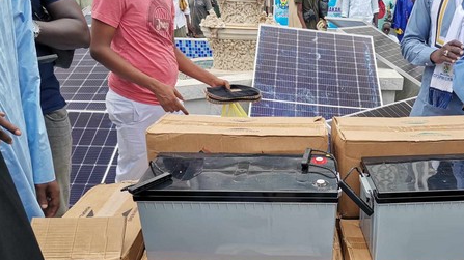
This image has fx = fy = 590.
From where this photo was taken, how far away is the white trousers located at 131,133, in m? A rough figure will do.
about 2.5 m
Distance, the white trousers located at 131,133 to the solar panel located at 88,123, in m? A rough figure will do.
about 1.1 m
